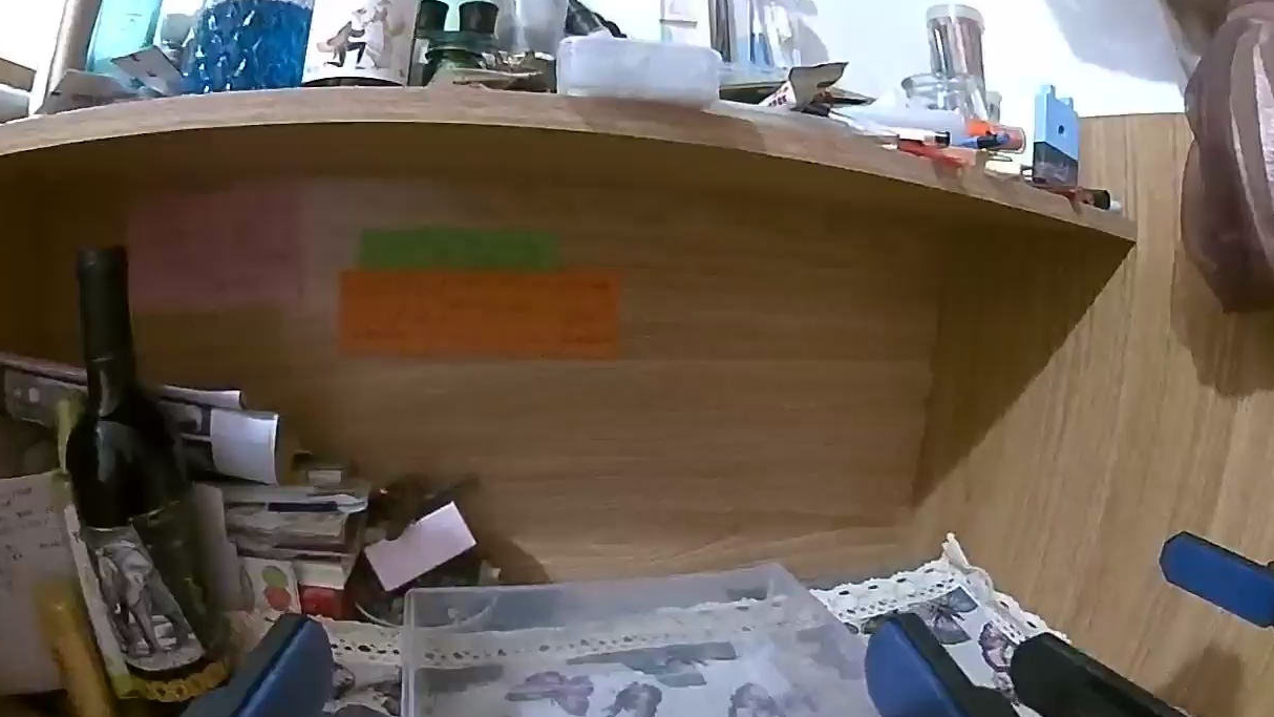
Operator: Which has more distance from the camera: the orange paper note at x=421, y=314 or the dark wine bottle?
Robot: Looks like the orange paper note.
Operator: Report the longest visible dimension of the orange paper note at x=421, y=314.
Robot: I'd say 0.206 m.
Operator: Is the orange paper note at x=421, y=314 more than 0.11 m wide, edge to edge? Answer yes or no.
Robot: No.
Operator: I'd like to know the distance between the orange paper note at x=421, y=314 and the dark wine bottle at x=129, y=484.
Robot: Estimated: 0.244 m.
